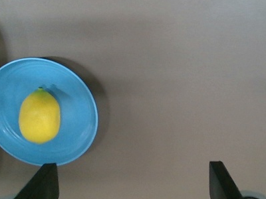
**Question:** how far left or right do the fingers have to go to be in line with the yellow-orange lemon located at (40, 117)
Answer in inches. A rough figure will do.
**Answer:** Approximately 6 in to the left.

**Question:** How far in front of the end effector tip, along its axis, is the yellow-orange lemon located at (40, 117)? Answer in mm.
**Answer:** About 226 mm.

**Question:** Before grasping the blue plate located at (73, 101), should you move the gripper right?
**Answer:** no

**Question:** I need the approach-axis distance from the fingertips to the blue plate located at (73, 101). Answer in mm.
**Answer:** 269 mm more.

